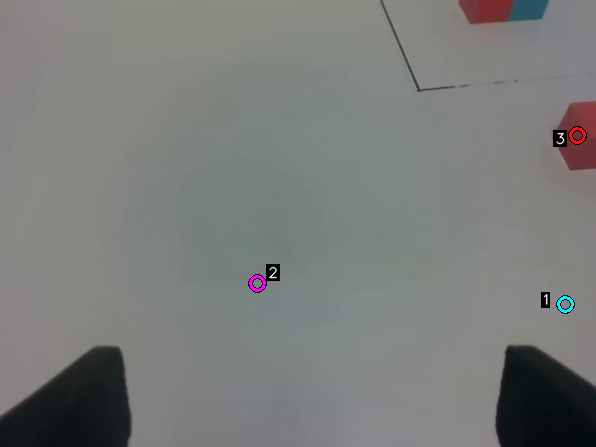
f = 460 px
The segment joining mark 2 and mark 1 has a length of 23.7 cm.
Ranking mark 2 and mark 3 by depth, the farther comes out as mark 3.
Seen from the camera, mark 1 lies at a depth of 35.3 cm.
